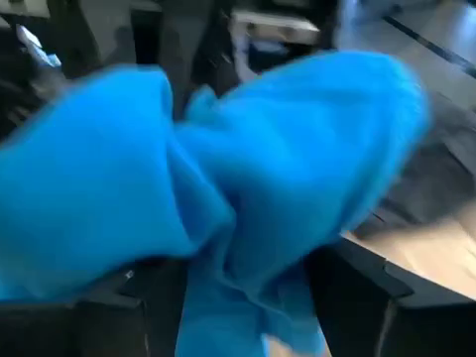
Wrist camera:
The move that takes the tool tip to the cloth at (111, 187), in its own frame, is 36 mm to the left, 27 mm up and 26 mm back.
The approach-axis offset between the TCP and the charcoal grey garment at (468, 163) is 296 mm.
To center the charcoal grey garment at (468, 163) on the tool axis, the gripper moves 311 mm to the right and 69 mm down.
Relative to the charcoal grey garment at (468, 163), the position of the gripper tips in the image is lower.
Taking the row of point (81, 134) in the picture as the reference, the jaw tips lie below it.
